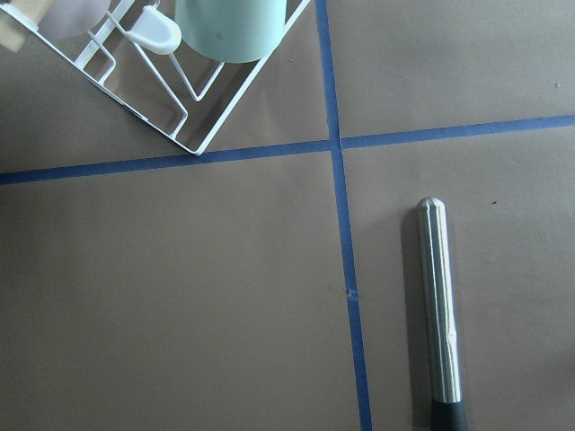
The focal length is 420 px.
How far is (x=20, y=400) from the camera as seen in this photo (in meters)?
0.36

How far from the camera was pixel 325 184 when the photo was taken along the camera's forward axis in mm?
370

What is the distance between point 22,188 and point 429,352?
15.01 inches

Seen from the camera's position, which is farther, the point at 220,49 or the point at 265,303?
the point at 265,303

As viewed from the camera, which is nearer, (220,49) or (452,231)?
(220,49)

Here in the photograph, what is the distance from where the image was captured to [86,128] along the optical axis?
1.204ft

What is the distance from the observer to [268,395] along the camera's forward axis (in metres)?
0.37

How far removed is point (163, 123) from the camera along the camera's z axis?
0.37 metres

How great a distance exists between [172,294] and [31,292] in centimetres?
12.2

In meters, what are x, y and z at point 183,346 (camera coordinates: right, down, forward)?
(-0.091, 0.112, 0.366)

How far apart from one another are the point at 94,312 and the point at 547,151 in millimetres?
426

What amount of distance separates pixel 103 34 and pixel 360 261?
299 mm

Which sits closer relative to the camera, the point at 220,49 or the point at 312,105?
the point at 220,49

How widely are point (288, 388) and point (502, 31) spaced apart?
0.37m

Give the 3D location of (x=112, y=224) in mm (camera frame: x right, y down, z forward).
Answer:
(-153, 5, 366)

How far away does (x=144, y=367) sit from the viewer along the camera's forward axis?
14.37 inches

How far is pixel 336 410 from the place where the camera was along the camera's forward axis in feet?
1.21

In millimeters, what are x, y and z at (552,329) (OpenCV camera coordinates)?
(237, 100, 372)

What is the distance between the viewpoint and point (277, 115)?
0.37 m

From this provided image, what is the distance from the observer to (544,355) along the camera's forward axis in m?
0.37

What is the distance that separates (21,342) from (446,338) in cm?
36.6
